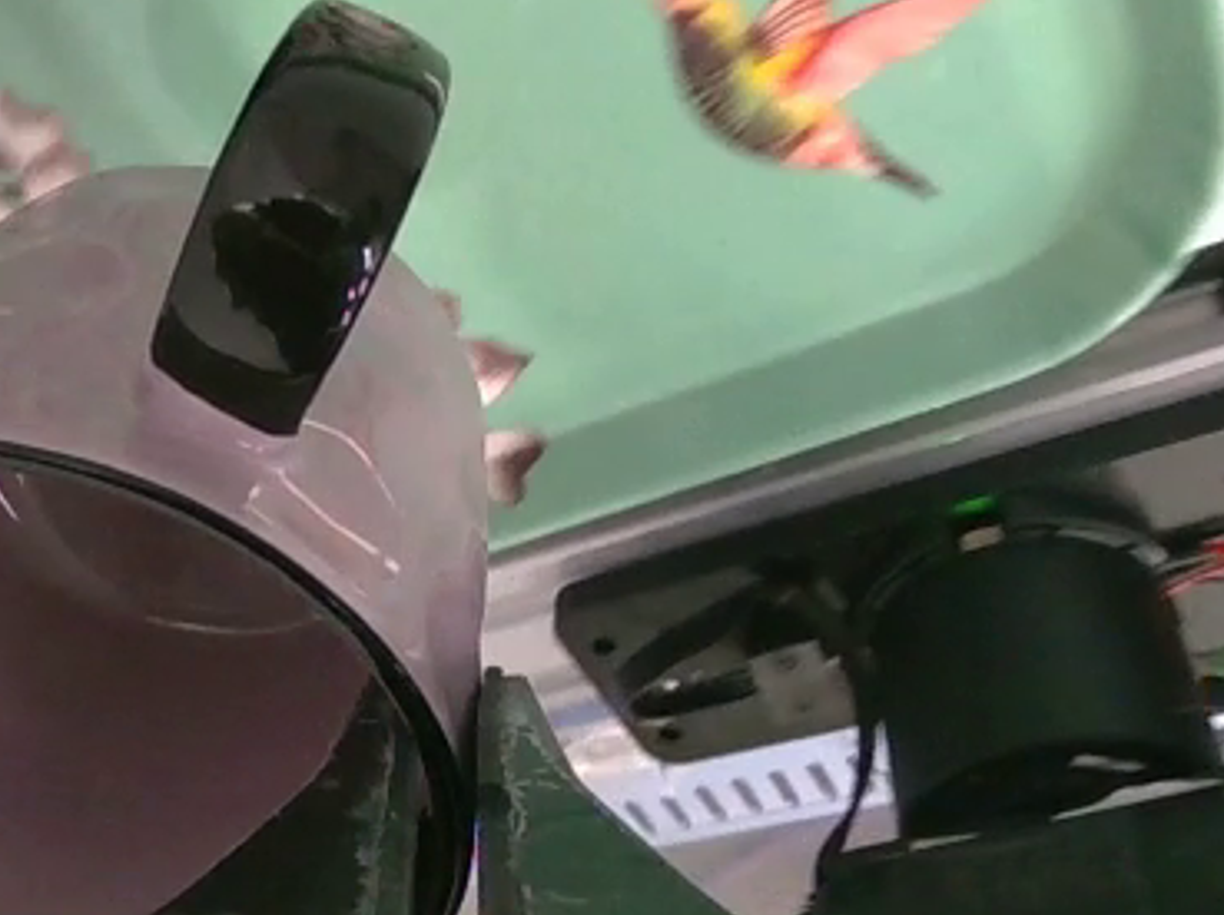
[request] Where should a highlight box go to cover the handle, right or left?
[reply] left
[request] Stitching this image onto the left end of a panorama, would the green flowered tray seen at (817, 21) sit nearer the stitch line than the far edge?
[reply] yes
